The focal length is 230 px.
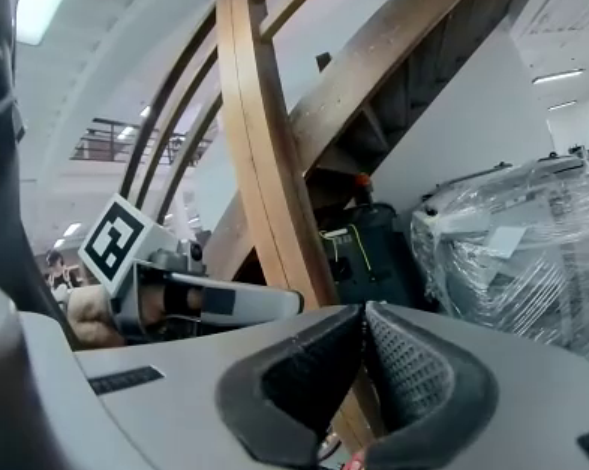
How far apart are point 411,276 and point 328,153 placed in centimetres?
89.7

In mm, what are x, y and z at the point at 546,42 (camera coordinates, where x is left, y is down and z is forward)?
(-3184, -2496, 1068)

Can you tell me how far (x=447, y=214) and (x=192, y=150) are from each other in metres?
1.000

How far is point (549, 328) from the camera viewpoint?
0.457 m

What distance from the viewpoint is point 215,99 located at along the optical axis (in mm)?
787

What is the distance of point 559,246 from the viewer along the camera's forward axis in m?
0.404

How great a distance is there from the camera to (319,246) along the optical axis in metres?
0.782

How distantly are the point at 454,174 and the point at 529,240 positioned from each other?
4.537ft

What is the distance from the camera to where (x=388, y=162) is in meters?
1.735

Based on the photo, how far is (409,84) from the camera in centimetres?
85.2

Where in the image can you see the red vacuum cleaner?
[345, 469]

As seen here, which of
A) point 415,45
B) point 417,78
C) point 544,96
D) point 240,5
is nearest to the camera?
point 415,45

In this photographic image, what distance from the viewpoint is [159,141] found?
964 millimetres

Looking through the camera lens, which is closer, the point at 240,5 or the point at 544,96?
the point at 240,5

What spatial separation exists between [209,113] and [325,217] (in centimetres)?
81.0

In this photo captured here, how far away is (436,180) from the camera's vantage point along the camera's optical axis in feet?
5.266

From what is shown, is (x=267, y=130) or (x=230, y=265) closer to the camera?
(x=267, y=130)

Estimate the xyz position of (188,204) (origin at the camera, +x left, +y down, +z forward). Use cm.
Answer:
(152.8, -39.3, 326.3)
